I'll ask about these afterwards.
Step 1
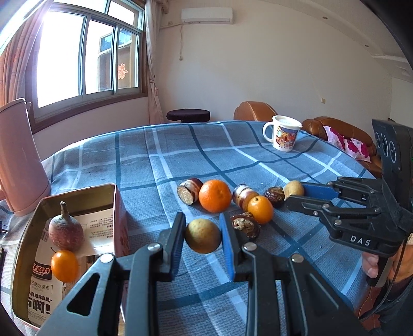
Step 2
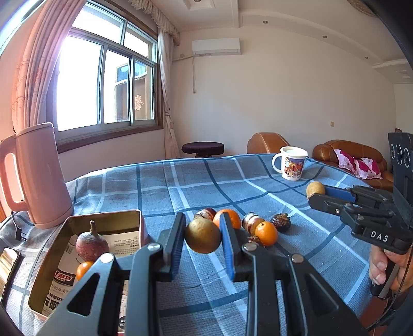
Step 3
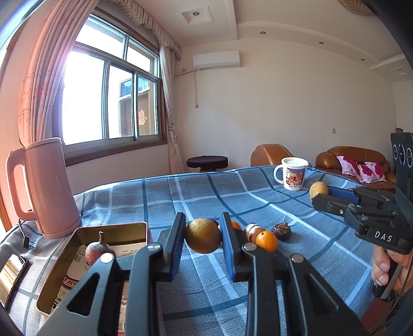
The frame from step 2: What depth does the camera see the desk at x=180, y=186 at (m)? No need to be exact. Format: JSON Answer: {"estimate_m": 0.4}
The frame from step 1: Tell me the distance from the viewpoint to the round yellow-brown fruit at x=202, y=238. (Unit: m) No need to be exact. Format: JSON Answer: {"estimate_m": 0.1}
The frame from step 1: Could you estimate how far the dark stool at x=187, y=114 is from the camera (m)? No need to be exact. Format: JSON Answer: {"estimate_m": 1.9}
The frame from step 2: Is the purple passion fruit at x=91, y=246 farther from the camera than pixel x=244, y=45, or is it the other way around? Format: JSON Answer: {"estimate": "pixel x=244, y=45"}
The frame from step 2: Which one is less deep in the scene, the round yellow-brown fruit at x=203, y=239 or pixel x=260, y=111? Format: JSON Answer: {"estimate": "round yellow-brown fruit at x=203, y=239"}
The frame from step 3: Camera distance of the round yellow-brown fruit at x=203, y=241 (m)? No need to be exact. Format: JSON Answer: {"estimate_m": 0.1}
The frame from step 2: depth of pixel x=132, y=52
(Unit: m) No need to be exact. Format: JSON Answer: {"estimate_m": 1.3}
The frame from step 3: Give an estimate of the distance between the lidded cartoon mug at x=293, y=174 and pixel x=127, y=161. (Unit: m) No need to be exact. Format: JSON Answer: {"estimate_m": 1.6}
